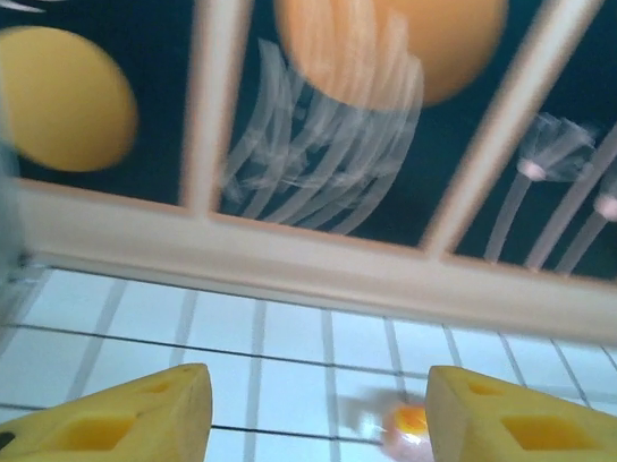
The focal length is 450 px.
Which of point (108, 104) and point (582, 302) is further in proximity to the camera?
point (582, 302)

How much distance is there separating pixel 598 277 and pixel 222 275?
0.599 m

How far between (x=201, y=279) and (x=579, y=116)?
0.551 metres

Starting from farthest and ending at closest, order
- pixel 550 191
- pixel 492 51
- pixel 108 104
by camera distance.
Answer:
pixel 550 191 → pixel 108 104 → pixel 492 51

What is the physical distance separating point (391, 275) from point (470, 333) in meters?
0.162

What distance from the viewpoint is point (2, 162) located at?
55.3 cm

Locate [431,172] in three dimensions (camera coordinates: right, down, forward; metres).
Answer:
(0.161, -0.077, 0.585)

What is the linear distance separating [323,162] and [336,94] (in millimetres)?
92

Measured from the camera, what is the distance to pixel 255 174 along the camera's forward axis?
0.583 metres

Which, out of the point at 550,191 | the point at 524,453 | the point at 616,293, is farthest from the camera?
the point at 616,293

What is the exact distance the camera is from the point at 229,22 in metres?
0.463

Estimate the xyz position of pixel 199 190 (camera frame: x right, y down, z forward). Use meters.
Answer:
(-0.146, -0.054, 0.598)

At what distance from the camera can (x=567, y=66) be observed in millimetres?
497

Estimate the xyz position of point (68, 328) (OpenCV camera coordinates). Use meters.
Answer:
(-0.299, 0.122, 0.559)

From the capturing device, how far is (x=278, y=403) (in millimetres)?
551

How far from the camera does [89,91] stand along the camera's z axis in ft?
1.664

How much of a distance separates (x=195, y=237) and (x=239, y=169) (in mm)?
136

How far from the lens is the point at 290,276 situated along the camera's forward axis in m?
0.702

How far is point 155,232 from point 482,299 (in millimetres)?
529

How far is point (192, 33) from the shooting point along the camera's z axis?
0.469 m

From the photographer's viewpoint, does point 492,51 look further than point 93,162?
No

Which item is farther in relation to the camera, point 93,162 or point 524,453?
point 93,162

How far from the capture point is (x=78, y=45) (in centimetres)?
47.5
